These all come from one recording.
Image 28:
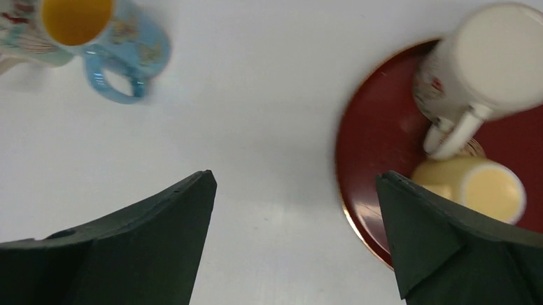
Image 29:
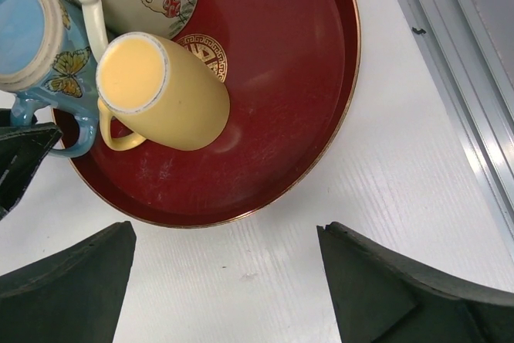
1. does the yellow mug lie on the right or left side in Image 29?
Left.
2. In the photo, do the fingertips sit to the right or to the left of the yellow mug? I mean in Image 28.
Left.
